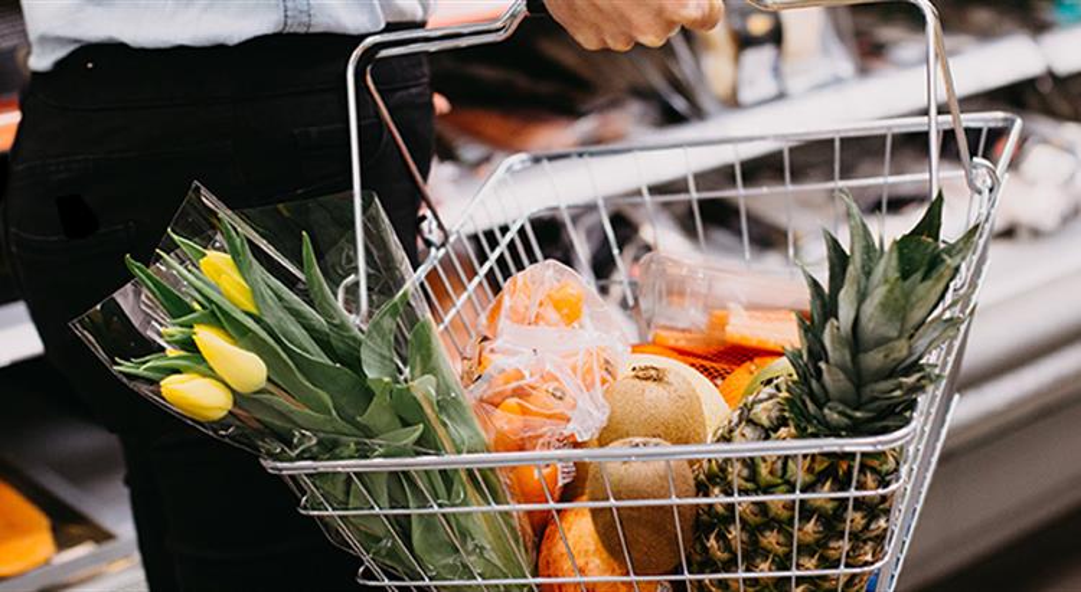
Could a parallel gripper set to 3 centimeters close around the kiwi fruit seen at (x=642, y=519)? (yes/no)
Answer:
No.
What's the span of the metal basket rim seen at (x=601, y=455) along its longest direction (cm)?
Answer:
The longest visible dimension of the metal basket rim seen at (x=601, y=455) is 36.0 centimeters.
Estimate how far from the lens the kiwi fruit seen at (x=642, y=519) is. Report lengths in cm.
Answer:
The distance from the camera to the kiwi fruit seen at (x=642, y=519) is 122.4 centimeters.
